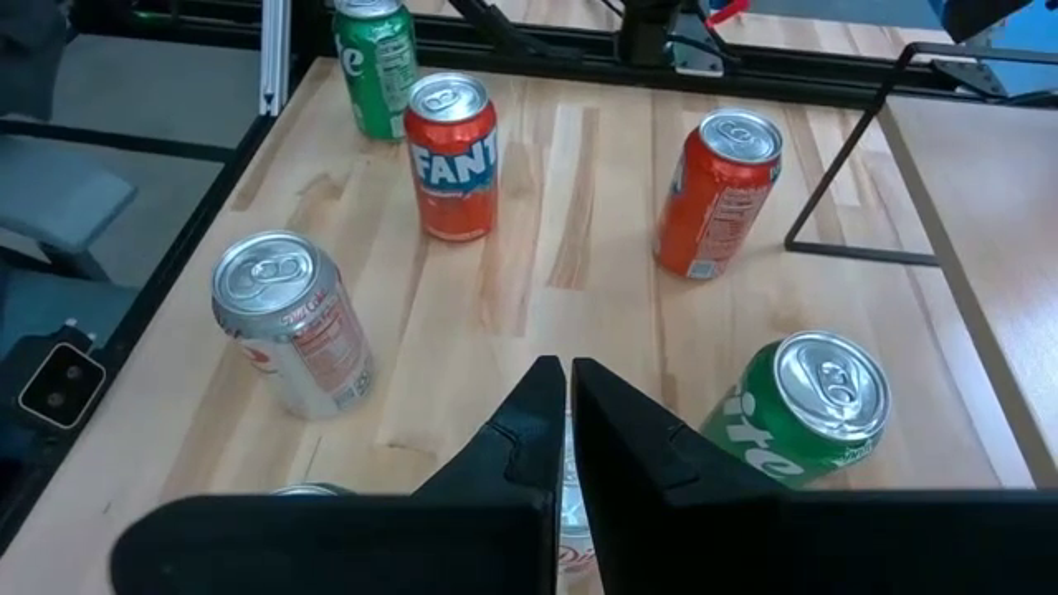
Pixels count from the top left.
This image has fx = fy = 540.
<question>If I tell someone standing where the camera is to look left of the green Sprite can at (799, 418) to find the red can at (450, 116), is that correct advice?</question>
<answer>Yes.</answer>
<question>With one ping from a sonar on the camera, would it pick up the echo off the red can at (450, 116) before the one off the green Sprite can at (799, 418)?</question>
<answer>No.</answer>
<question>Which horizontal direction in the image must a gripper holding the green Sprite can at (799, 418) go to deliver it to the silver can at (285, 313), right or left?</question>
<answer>Left.</answer>
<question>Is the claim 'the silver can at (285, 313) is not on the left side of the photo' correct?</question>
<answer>No.</answer>
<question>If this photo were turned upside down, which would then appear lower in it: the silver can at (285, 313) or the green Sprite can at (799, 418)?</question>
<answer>The silver can.</answer>
